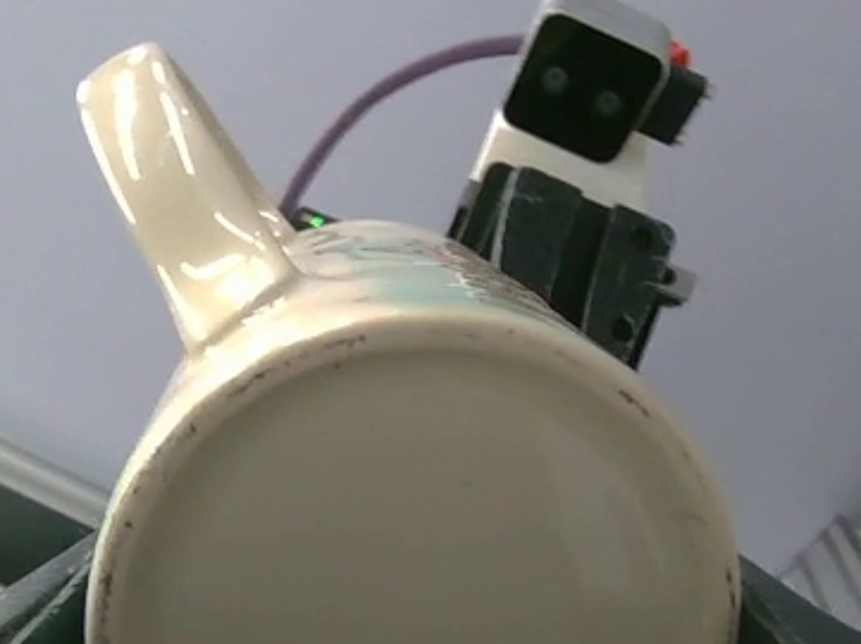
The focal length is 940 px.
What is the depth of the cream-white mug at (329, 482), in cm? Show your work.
Actual size: about 6.0 cm
Endpoints: (118, 485), (712, 477)
Size in pixels = sqrt((712 - 118)^2 + (485 - 477)^2) = 594 px
Distance from the camera = focal length * actual size / size in pixels = 940 * 6.0 / 594 = 9.5 cm
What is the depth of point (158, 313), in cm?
73.2
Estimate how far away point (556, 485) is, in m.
0.095
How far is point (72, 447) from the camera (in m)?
0.795
